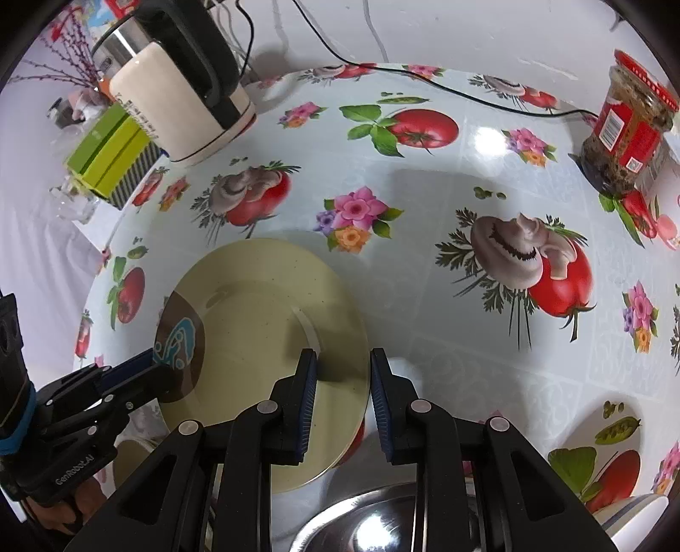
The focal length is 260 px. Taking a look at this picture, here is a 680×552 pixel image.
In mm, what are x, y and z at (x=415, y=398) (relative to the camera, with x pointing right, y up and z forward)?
(27, -39, 85)

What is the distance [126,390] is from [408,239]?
20.2 cm

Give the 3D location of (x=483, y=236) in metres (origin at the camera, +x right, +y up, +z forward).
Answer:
(0.095, 0.035, 0.151)

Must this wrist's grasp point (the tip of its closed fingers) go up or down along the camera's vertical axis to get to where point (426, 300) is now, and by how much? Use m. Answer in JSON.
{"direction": "up", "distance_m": 0.030}

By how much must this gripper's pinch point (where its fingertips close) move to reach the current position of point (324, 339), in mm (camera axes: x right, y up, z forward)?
(-9, 11, 4)

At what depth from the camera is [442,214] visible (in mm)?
164

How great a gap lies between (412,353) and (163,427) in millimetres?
212

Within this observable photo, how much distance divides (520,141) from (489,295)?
16.2cm

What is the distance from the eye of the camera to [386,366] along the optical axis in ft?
0.348

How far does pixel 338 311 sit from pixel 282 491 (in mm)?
107

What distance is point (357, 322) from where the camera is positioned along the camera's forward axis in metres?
0.129

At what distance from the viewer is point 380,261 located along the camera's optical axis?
164 millimetres

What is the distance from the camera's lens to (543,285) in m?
0.130

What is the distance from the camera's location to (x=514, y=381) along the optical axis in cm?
11.8

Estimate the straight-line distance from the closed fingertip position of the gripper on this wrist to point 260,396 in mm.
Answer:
54

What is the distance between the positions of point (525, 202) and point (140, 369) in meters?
0.306

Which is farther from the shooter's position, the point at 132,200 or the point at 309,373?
the point at 132,200

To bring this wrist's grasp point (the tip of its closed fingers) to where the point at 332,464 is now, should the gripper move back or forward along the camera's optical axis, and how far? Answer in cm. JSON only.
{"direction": "back", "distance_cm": 1.9}

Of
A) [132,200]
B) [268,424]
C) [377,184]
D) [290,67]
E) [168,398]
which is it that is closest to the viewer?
[268,424]

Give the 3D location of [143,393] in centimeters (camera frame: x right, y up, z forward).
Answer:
(-12.0, -6.4, 11.7)

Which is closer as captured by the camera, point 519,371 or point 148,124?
point 519,371

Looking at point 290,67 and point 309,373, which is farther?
point 290,67

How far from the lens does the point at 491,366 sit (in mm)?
125

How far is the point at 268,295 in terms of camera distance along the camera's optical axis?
0.495ft

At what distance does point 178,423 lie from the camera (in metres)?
0.133

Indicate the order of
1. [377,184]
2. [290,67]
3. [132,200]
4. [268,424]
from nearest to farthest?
[268,424]
[377,184]
[132,200]
[290,67]

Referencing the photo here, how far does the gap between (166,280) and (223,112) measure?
208 millimetres
